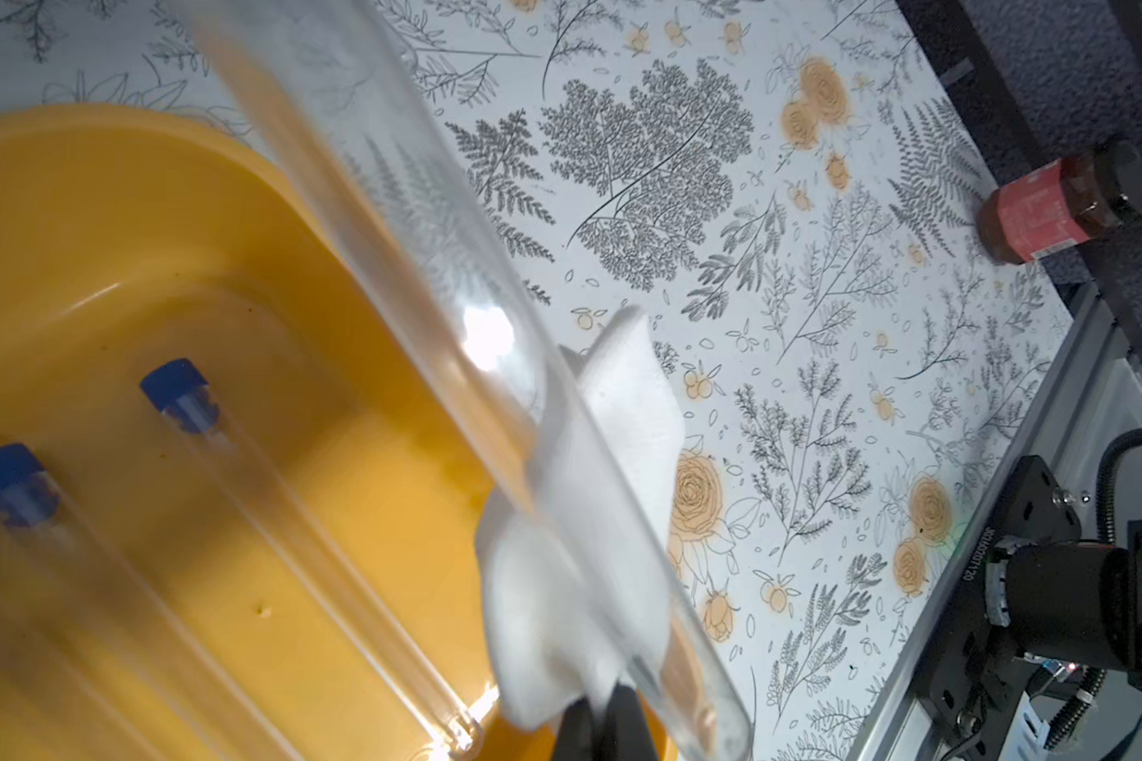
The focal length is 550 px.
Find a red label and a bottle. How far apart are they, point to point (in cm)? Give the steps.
Red label: at (1042, 228), depth: about 38.7 cm
Bottle: at (1091, 190), depth: about 36.2 cm
Gap in the image plane: about 2.0 cm
Depth gap = 38.7 - 36.2 = 2.5 cm
Straight-line distance = sqrt(gap in the image plane^2 + depth gap^2) = sqrt(2.0^2 + 2.5^2) = 3.2 cm
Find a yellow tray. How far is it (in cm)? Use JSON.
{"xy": [53, 248], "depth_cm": 15.6}
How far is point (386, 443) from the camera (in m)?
0.21
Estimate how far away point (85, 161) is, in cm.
13.8
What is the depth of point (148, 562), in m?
0.17
